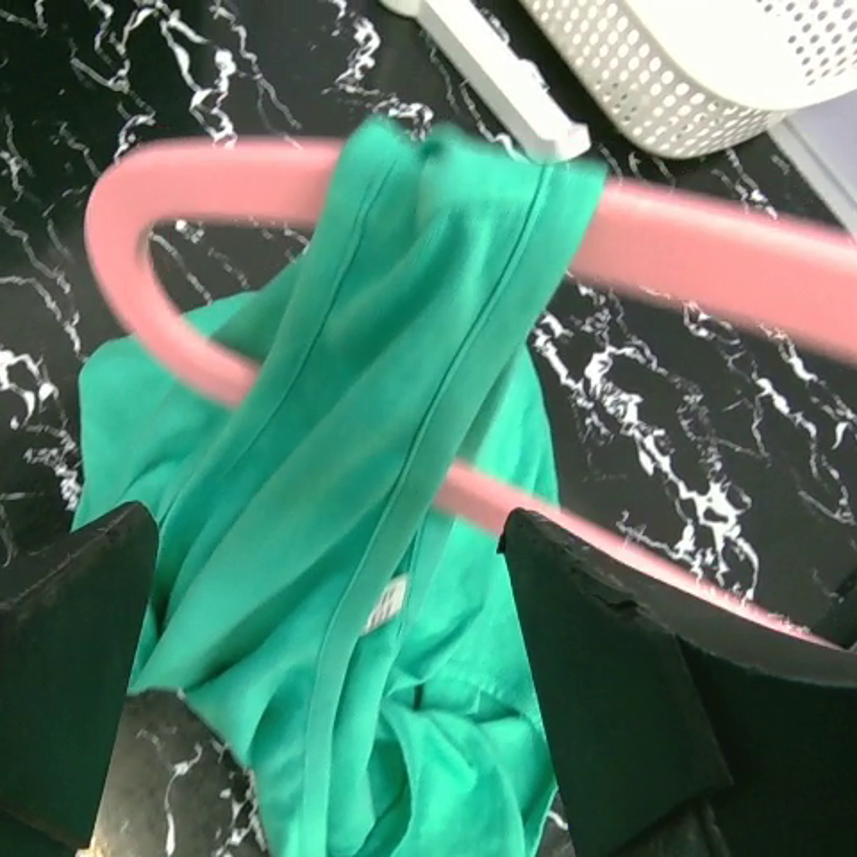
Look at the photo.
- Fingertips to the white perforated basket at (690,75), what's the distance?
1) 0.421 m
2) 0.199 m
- 1) 0.421 m
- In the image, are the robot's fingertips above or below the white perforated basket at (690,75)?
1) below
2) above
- 1) below
